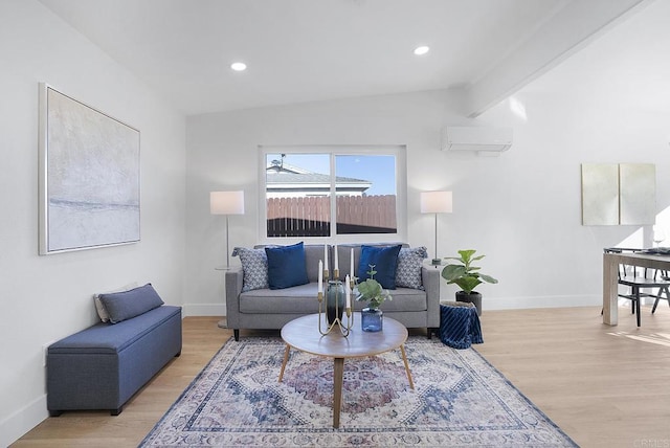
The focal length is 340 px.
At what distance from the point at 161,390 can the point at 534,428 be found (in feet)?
7.83

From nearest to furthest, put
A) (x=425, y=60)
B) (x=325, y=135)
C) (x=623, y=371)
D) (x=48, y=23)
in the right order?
(x=48, y=23), (x=623, y=371), (x=425, y=60), (x=325, y=135)

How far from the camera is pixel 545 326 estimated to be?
3736 mm

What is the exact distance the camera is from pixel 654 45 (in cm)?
308

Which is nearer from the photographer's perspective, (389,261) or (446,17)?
(446,17)

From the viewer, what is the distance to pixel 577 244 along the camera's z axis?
14.9ft

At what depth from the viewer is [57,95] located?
216cm

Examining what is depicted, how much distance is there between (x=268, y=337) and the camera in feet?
11.4

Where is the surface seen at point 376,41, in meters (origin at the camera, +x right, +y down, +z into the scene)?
(0.35, -1.56, 2.92)

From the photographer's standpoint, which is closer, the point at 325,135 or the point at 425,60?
the point at 425,60

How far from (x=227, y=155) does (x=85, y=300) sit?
7.74 ft

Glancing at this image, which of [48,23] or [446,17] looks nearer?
[48,23]

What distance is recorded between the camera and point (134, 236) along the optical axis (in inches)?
122

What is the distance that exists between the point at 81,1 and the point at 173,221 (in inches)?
93.3

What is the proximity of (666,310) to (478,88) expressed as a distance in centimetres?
364

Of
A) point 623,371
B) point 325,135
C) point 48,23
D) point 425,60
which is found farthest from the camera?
point 325,135

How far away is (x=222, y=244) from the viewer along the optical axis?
4.27 metres

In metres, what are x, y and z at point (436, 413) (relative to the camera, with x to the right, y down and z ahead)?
(0.61, 1.15, 2.08)

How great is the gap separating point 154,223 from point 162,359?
4.87ft

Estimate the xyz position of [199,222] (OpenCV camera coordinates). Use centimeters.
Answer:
(-168, -2, 426)

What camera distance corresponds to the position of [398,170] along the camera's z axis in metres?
4.50

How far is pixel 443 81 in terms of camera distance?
162 inches

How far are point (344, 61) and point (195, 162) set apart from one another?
7.35 feet
